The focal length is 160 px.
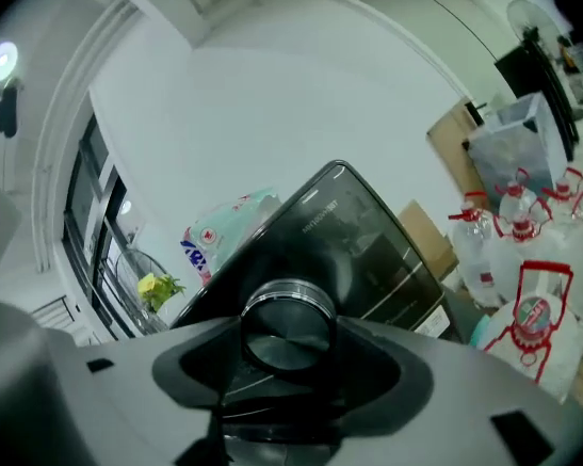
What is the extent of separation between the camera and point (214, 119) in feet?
2.159

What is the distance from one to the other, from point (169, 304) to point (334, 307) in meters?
0.417

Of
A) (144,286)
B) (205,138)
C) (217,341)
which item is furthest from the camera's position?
(205,138)

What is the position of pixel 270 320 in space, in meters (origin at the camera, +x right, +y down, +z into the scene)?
(-0.012, 0.049, 0.083)

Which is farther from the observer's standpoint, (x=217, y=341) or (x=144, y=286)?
(x=144, y=286)

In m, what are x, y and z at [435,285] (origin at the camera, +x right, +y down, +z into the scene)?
(0.110, 0.039, 0.096)

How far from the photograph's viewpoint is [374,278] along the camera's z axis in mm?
101

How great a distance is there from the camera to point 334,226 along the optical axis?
0.335ft

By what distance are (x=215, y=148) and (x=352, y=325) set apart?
858 mm

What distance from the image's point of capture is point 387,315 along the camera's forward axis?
100mm

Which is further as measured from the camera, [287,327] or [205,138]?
[205,138]

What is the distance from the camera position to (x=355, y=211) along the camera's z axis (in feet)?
0.330

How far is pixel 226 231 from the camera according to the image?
0.215m

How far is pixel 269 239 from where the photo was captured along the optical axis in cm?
10.6

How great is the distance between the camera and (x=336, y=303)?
104mm

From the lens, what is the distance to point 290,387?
11.0 cm

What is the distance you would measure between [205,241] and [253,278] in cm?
14.0

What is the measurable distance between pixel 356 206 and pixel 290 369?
0.397 ft

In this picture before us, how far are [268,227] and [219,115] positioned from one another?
856 mm

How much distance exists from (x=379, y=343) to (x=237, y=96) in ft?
3.090

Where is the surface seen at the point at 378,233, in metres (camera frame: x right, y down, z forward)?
(0.058, 0.000, 0.099)

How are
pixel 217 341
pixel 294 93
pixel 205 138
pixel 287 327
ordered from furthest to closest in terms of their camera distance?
pixel 205 138 > pixel 294 93 > pixel 287 327 > pixel 217 341

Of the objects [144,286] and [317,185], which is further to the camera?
[144,286]
